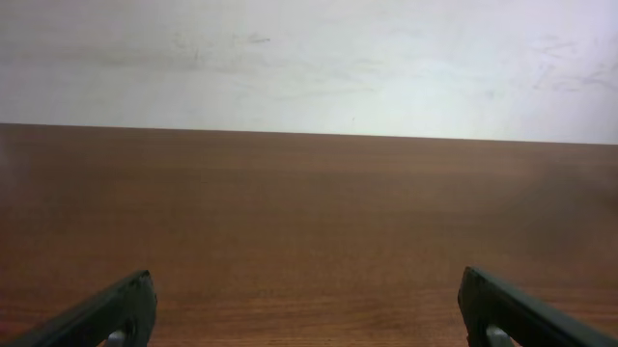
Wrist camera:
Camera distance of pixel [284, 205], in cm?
about 41.5 cm
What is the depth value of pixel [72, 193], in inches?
about 16.0 in
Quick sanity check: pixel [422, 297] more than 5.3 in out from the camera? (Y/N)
Y
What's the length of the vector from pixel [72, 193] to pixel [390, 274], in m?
about 0.410 m
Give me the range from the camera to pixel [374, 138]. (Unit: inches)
about 24.8 in
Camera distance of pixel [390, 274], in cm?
about 32.6 cm
